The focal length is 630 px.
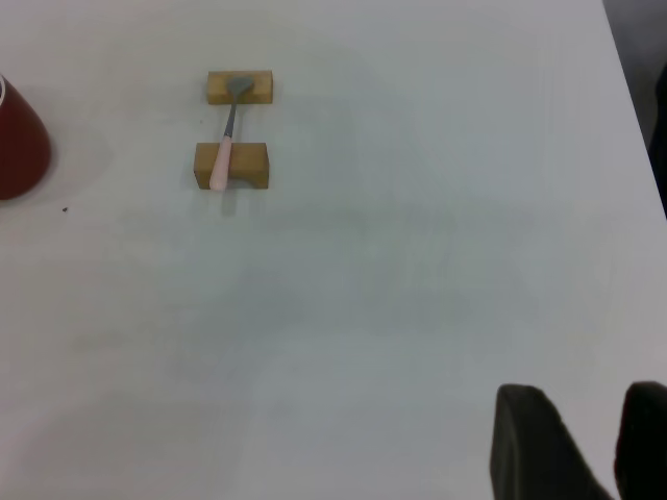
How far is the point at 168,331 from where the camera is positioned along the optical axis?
501mm

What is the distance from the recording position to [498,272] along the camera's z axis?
0.522 meters

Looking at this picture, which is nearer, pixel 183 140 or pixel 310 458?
pixel 310 458

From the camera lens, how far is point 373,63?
0.637 metres

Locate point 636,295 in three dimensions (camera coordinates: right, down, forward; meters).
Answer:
(0.246, 0.032, 0.511)

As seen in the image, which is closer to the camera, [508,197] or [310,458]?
[310,458]

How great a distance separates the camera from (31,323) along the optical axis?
0.506 meters

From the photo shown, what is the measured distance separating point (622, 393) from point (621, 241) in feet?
0.435

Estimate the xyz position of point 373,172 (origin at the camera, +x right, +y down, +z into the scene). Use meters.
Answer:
(0.041, -0.075, 0.573)

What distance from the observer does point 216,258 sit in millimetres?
533

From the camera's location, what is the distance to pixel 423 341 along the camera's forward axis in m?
0.495

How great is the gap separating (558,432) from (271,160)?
49.9cm

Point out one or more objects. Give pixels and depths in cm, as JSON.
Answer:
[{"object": "table", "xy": [630, 115], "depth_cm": 60.0}, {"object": "spoon", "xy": [222, 160], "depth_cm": 52.5}]

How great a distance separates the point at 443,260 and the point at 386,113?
166 mm

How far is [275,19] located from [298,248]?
278mm

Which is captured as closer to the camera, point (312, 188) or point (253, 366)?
point (253, 366)

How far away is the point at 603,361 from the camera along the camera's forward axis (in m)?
0.485

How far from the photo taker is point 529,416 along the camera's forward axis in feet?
0.355
